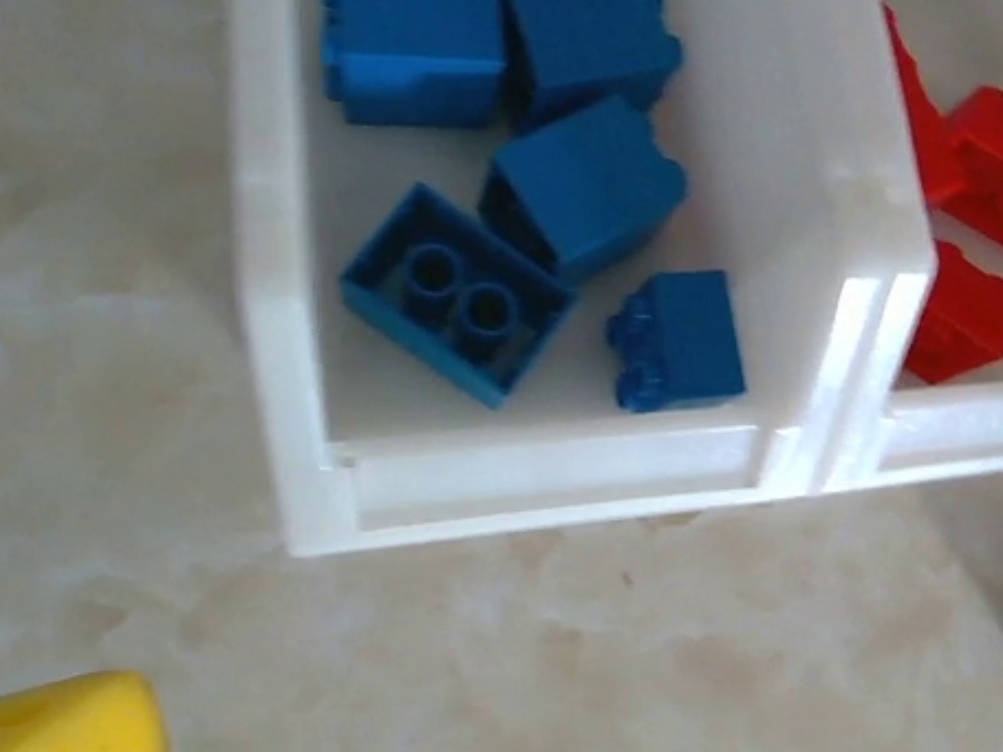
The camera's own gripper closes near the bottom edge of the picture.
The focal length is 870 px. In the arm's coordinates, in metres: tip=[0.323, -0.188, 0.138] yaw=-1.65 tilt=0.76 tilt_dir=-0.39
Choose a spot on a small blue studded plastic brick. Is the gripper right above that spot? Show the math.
Small blue studded plastic brick: at (673, 338)
Going straight down, the gripper lands at: (451, 675)
Offset right in the image ≈ 0.044 m
Offset up in the image ≈ 0.079 m
Image right, in the arm's axes = (cos(yaw), sin(yaw)) = (cos(-1.65), sin(-1.65)) = (-0.079, -0.997)
Image up, in the arm's axes = (-sin(yaw), cos(yaw)) = (0.997, -0.079)
Move = offset right × image right + offset up × image up = 0.044 × (-0.079, -0.997) + 0.079 × (0.997, -0.079) = (0.075, -0.050) m
New position = tip + move = (0.323, -0.188) + (0.075, -0.050) = (0.398, -0.238) m
Length of the move = √(0.075² + (-0.050)²) = 0.090 m
Lined up (within 0.02 m)? 0.090 ≥ 0.02, so no
